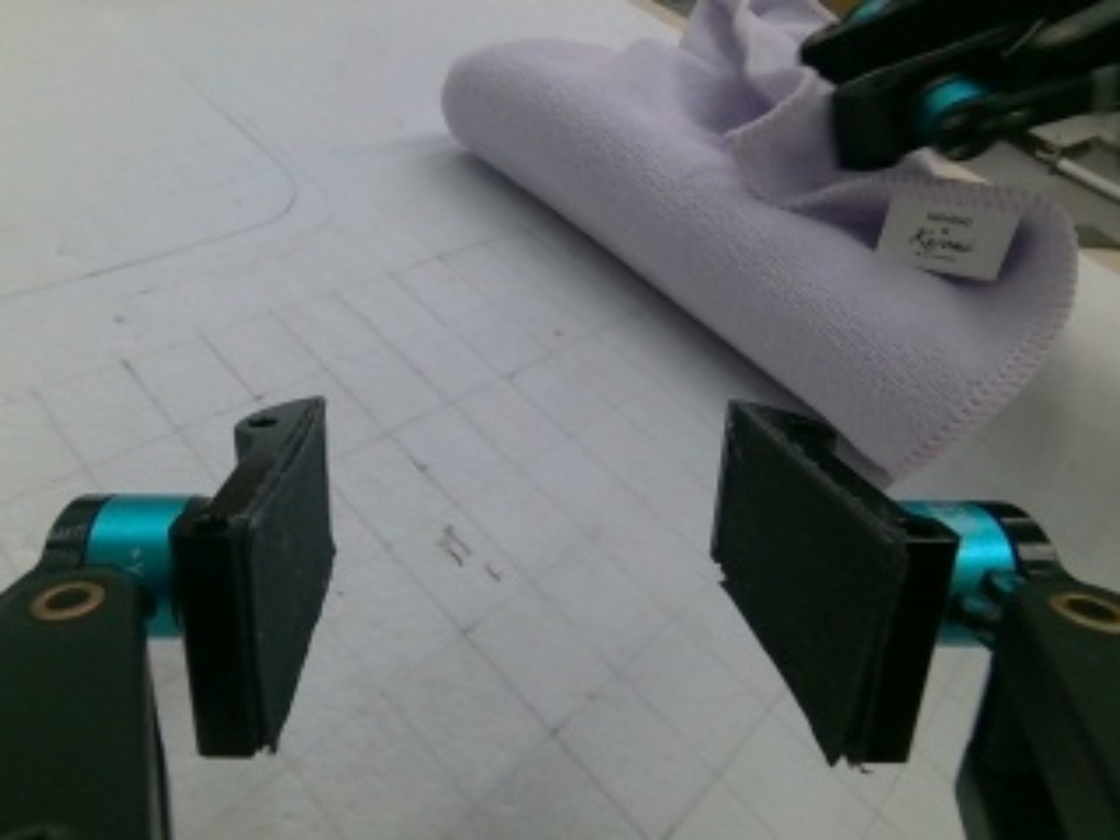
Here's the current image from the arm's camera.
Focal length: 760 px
Give your best guess for how wide the small white label is. (in inches) Leave out the unit.

0.6

From where this photo was taken, how far away is the lilac towel in inches? Leave out the unit.

8.9

I'd like the distance from the camera to the small white label. (in inches) Leave out the unit.

7.6

